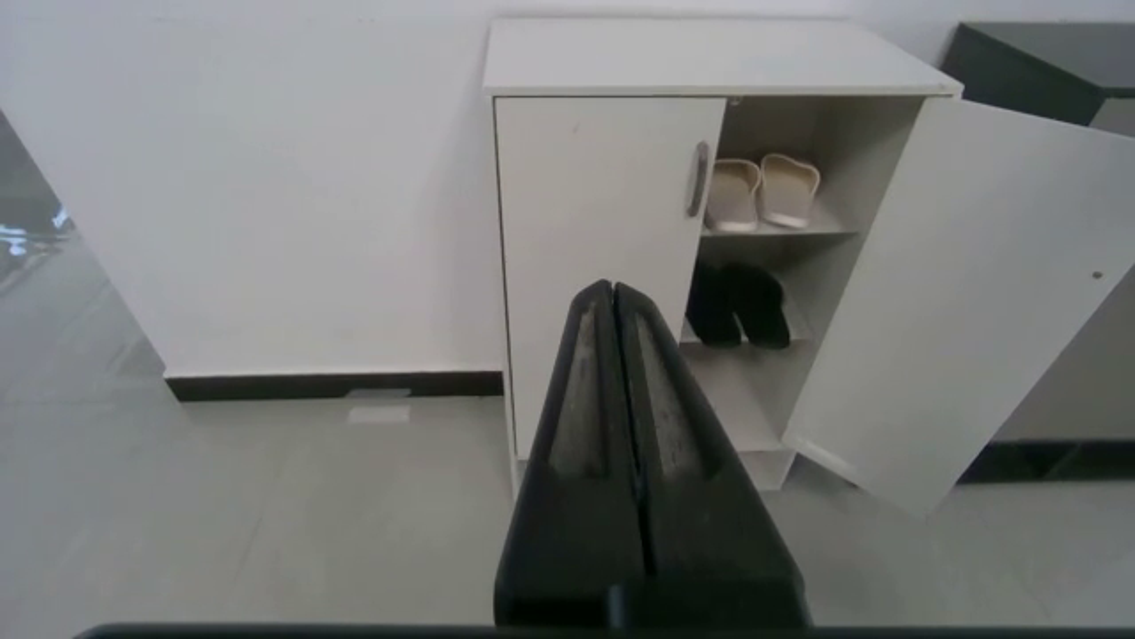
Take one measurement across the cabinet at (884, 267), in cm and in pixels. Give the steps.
Physical span ≈ 61.7 cm
Edge pixels: (502, 219), (1105, 296)
Span in the image = √((1105 - 502)² + (296 - 219)²) = 608 px
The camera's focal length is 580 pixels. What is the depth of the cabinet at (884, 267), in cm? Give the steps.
Distance from the camera = focal length · physical span / span in the image = 580 · 61.7 / 608 = 58.9 cm
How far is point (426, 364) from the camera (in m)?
1.11
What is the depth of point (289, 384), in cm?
111.7
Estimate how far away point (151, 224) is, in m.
0.88
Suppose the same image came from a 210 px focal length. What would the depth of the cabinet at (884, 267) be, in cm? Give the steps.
Distance from the camera = focal length · physical span / span in the image = 210 · 61.7 / 608 = 21.3 cm
